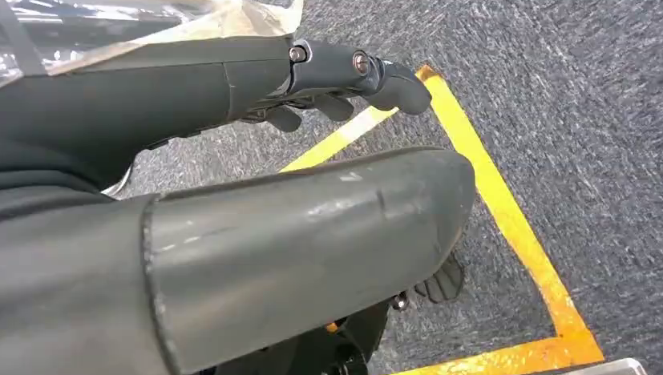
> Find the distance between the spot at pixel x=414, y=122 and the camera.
533 millimetres.
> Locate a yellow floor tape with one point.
x=507, y=227
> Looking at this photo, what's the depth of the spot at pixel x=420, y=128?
529 millimetres.
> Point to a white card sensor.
Not visible.
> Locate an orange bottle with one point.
No orange bottle in view.
